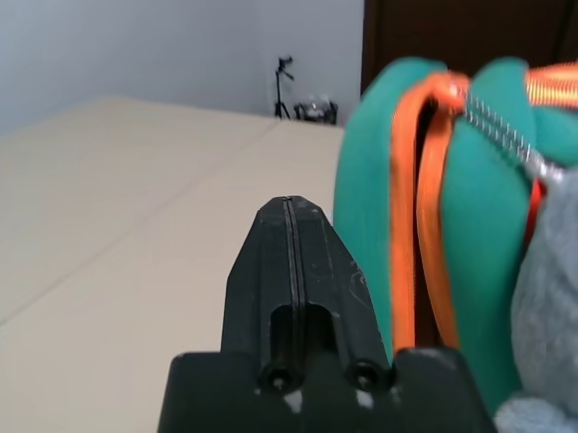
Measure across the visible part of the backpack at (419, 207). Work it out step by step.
Real size ≈ 7.2 cm
Opposite edges: (336, 186), (527, 236)
Size in pixels = √((527 - 336)² + (236 - 186)²) = 197 px
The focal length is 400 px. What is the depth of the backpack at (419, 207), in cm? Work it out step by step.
Distance = focal length × real size / size in pixels = 400 × 7.2 / 197 = 14.6 cm
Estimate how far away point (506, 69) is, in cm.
17.4
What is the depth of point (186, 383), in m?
0.060
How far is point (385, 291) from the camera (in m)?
0.156
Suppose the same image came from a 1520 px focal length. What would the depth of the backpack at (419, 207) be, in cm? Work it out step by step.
Distance = focal length × real size / size in pixels = 1520 × 7.2 / 197 = 55.6 cm
